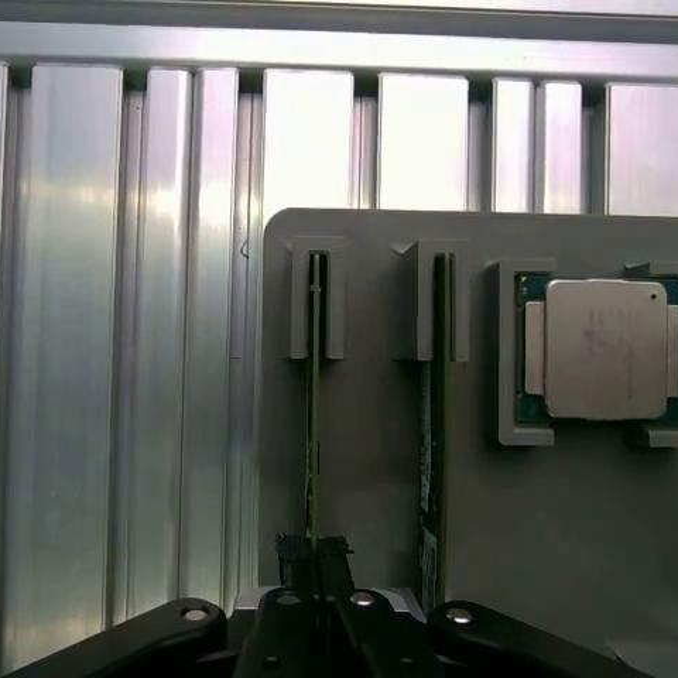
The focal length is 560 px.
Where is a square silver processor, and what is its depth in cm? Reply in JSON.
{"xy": [605, 325], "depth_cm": 16.9}
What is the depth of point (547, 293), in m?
0.171
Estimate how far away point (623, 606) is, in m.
0.182
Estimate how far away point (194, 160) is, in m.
0.191
